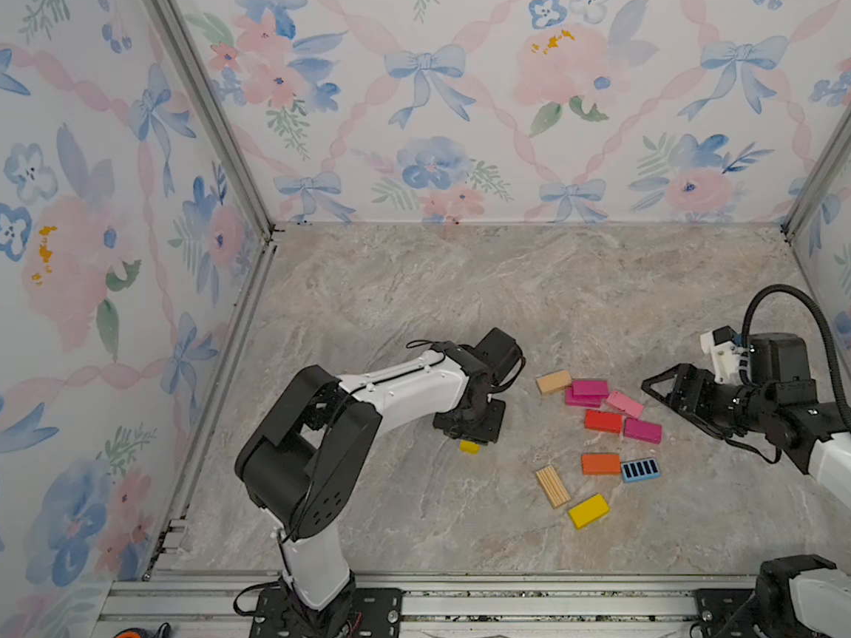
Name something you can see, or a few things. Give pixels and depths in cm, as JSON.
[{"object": "striped natural wood block", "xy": [554, 489], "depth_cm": 86.1}, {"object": "yellow block", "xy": [597, 507], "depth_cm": 85.2}, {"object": "tan wooden block", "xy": [551, 382], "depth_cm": 98.6}, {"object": "red block", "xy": [598, 420], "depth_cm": 94.6}, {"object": "magenta block flat", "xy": [635, 427], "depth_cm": 93.5}, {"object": "blue slotted block", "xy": [646, 469], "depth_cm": 88.3}]
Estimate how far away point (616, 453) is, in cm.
91.2
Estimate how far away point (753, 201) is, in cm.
122.7
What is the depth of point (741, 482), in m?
0.884
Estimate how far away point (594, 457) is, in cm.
91.1
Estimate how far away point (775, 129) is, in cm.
108.4
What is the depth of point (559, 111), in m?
1.058
